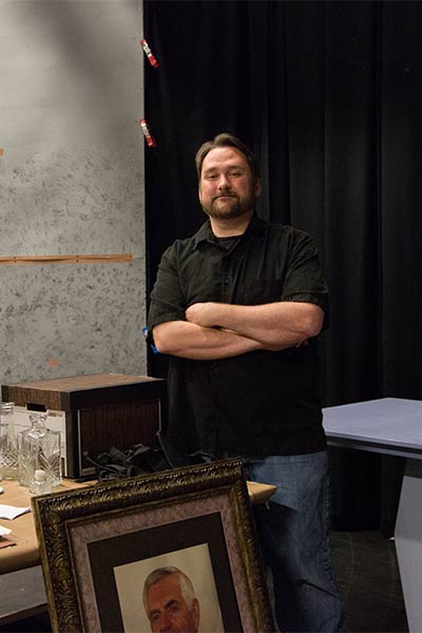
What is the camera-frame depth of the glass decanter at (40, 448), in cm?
202.1
